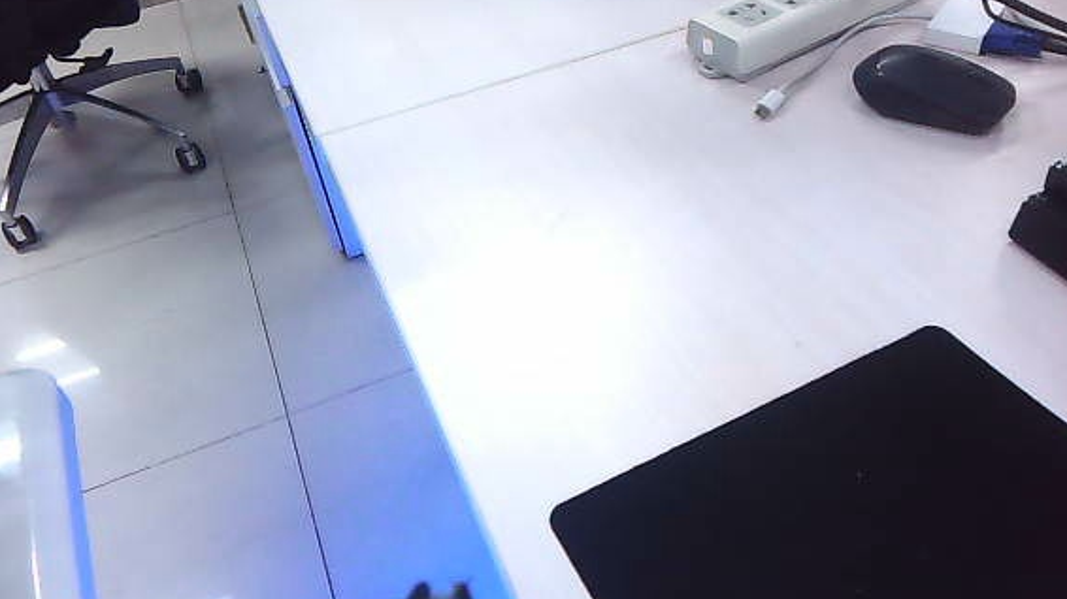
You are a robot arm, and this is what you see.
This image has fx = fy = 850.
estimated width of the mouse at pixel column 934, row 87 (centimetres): 5.0
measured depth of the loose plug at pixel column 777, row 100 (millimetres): 585
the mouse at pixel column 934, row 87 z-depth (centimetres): 54.4
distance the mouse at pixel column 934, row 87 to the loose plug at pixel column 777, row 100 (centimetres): 9.5
